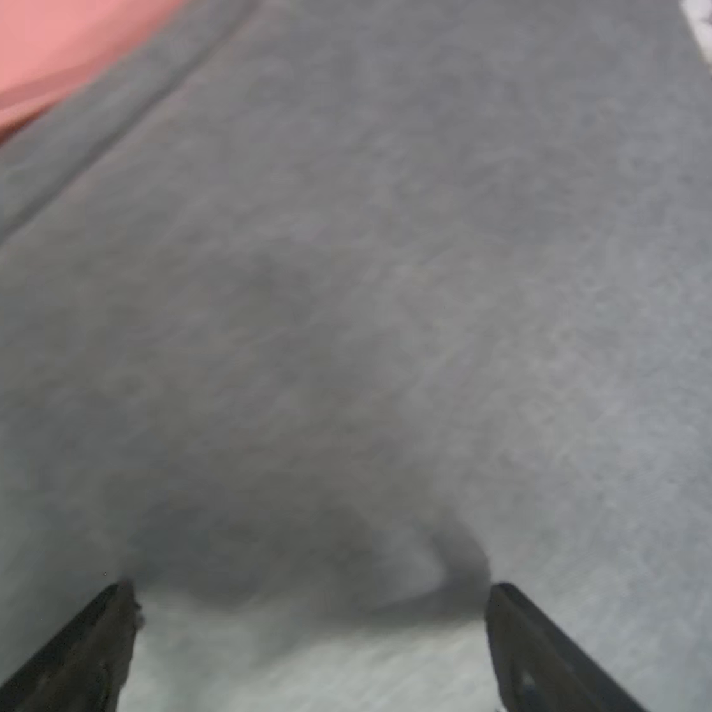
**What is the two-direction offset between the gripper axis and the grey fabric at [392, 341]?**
1.6 centimeters to the right; 4.9 centimeters up

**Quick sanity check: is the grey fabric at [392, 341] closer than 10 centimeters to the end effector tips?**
yes

